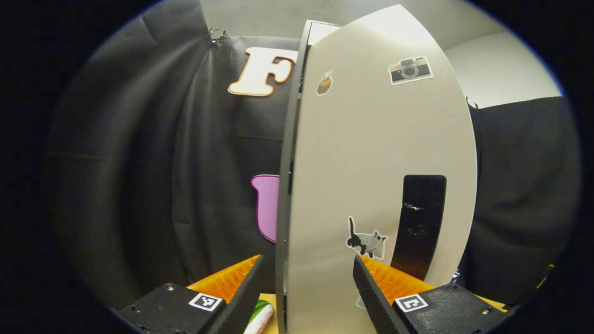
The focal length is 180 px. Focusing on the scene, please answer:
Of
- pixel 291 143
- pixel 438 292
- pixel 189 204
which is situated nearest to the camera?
pixel 438 292

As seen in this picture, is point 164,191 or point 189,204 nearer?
point 164,191

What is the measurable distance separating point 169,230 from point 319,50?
72.2cm

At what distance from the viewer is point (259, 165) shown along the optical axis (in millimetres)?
644

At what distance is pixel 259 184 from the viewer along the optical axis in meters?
0.638

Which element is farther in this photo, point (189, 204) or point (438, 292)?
point (189, 204)

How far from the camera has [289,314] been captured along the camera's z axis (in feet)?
0.789

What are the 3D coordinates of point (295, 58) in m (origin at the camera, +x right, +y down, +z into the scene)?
(-0.020, -0.556, 0.675)

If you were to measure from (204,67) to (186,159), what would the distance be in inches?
18.60

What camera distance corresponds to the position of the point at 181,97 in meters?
0.527

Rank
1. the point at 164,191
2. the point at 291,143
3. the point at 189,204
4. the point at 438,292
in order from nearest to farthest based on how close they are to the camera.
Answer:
the point at 438,292, the point at 291,143, the point at 164,191, the point at 189,204

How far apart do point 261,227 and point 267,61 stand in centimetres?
77.5

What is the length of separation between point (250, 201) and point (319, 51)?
57.3cm

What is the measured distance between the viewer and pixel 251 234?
634 mm

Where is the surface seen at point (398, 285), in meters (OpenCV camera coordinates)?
(0.060, 0.081, 0.075)

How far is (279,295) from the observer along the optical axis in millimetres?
263

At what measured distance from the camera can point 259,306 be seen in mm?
419

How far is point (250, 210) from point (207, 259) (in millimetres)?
307

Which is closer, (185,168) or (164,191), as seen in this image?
(164,191)

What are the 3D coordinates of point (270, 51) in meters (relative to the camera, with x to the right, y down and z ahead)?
(-0.133, -0.596, 0.661)

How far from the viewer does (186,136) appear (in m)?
0.570

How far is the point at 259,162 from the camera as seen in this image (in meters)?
0.644

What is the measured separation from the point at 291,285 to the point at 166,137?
592 mm
